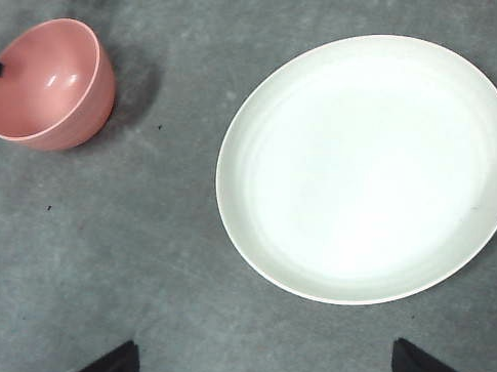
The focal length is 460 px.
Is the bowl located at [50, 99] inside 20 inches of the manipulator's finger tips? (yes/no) Yes
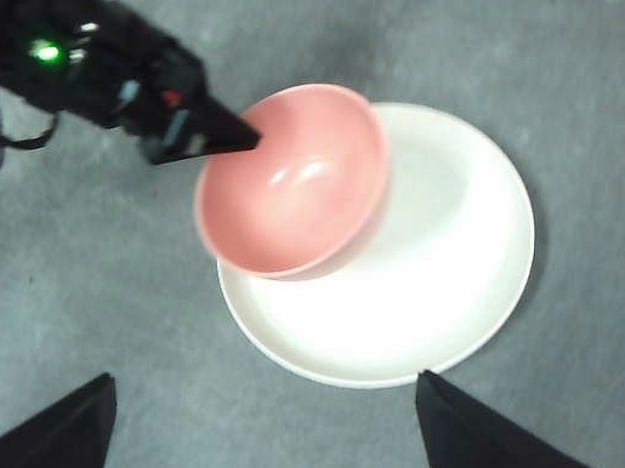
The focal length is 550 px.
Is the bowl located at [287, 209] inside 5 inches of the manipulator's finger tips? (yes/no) No
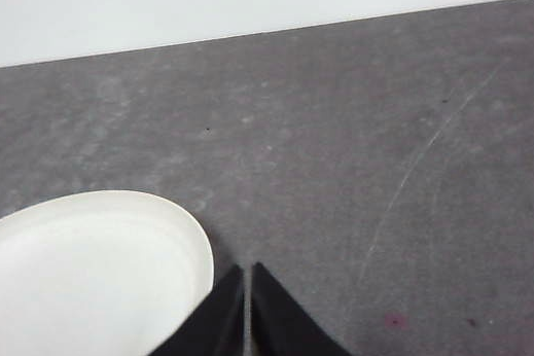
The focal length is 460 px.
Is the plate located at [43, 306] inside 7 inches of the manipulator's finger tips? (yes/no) No
